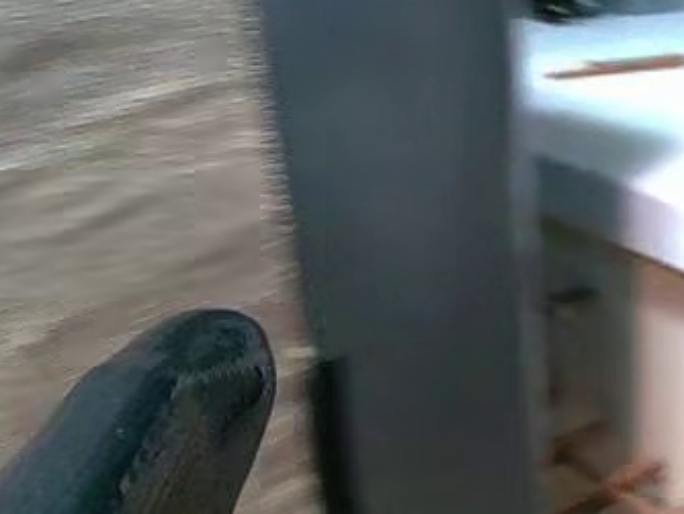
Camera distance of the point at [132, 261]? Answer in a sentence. I'd estimate 8.7 inches.
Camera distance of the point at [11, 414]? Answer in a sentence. I'd estimate 8.8 inches.
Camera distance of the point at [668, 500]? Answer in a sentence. I'd estimate 17.1 inches.
